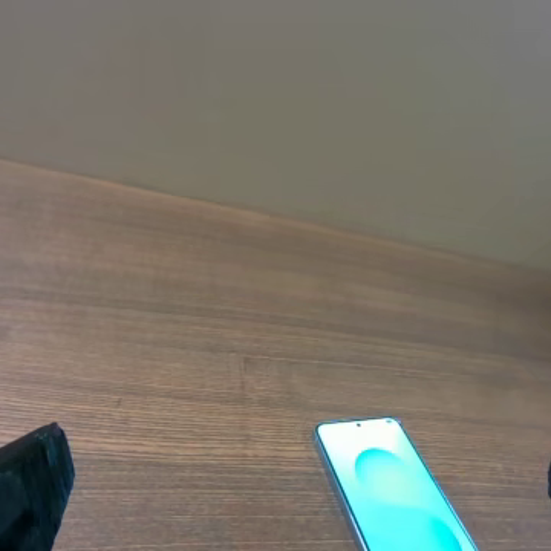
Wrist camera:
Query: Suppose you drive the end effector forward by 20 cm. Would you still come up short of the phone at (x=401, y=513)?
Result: No
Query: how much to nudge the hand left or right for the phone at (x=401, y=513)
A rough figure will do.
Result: Close to 5 cm right.
